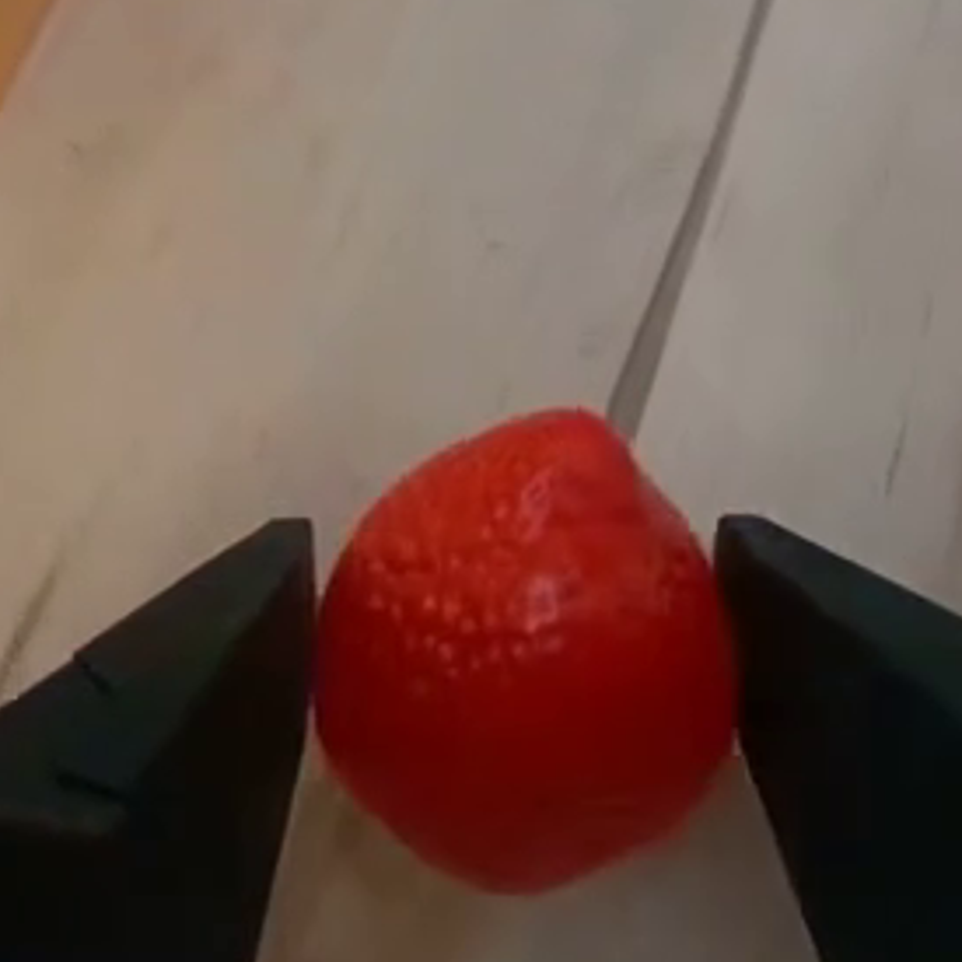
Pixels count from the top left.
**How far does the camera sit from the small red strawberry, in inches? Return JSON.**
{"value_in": 3.6}

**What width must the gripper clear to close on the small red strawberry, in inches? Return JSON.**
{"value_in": 1.4}

